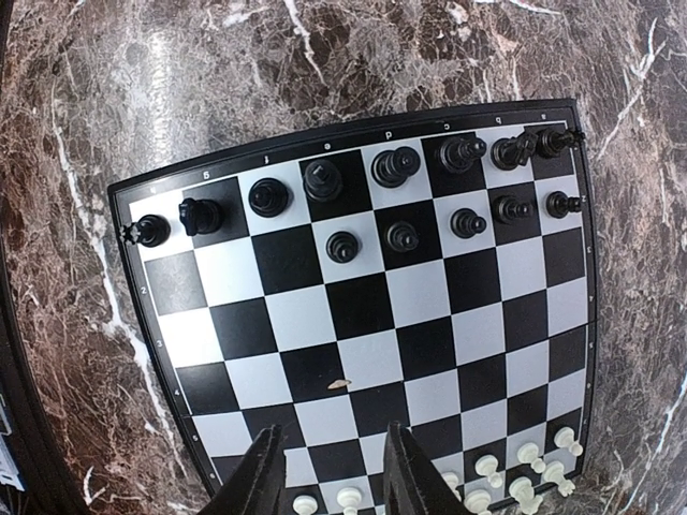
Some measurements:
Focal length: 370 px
The board seen at (364, 299) is how far from the camera in centimetres? Roughly is fine.
19

Work out how far the spot at (399, 177) is from the camera's viewpoint. (in centimetres) Roughly is fine.
17

hey which is further back, the spot at (242, 40) or the spot at (84, 465)
spot at (84, 465)

Along the viewing direction, how far away is the spot at (584, 279) in centimetres? Roughly is fine.
19

